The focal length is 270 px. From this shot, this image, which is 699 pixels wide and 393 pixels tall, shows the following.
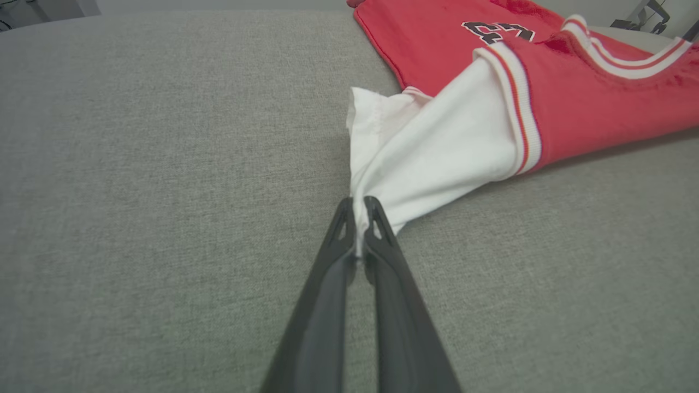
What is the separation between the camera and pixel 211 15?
0.250 m

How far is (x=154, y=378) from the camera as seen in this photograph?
0.097 metres

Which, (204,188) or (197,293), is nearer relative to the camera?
(197,293)

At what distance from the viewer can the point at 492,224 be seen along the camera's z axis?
147 mm

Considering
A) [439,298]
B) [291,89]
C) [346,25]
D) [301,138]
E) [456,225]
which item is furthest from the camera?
[346,25]

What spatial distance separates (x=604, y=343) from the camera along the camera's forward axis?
0.403ft

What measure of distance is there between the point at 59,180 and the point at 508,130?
0.791 feet

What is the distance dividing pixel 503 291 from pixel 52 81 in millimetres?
319

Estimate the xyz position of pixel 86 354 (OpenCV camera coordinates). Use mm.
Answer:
(-103, 65, 98)

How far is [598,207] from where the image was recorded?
0.162 meters

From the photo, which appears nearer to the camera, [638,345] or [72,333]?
[72,333]

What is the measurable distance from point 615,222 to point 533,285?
0.264 feet

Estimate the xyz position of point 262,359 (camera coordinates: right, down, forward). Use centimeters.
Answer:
(-3.4, 6.8, 10.4)

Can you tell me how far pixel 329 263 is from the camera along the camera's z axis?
0.235ft

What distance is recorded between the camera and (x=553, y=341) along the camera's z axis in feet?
0.396

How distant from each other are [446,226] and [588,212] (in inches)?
3.80

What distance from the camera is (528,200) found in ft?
0.518
